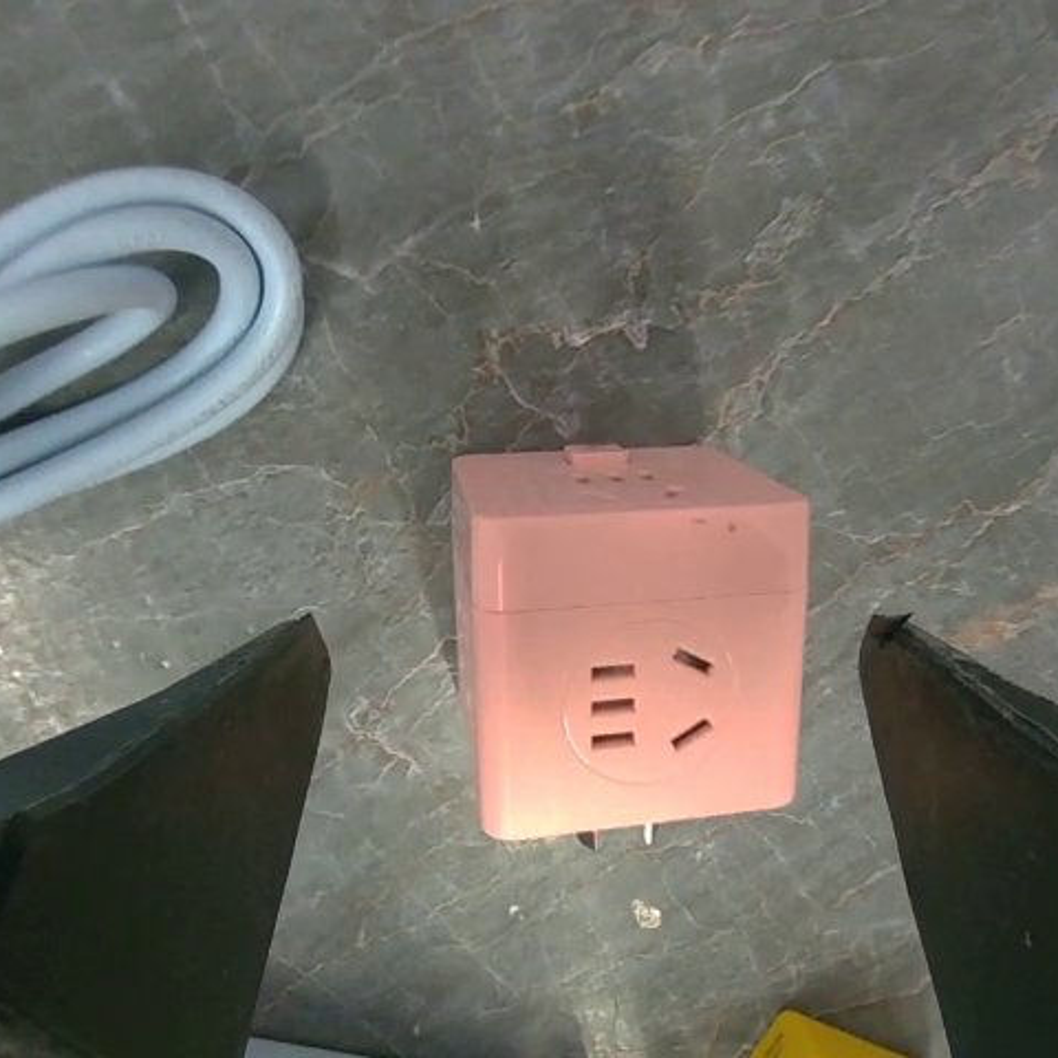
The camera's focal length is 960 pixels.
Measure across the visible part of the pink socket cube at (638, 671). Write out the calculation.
Physical size ≈ 7.3 cm
Endpoints: (626, 449), (647, 823)
Apparent size = √((647 − 626)² + (823 − 449)²) = 375 px
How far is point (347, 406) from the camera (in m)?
0.20
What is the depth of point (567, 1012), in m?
0.25
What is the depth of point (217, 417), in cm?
18.5
